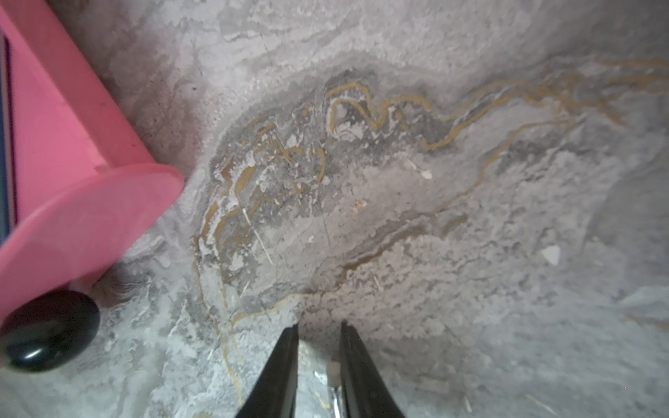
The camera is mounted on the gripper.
Please give the horizontal and the vertical move that line up the jaws with the round black knob.
Answer: To face the round black knob head-on, the hand should translate 10.8 centimeters left and 0.6 centimeters up.
Looking at this photo, what's the depth of the round black knob?
Answer: The estimated depth of the round black knob from the camera is 9.1 centimeters.
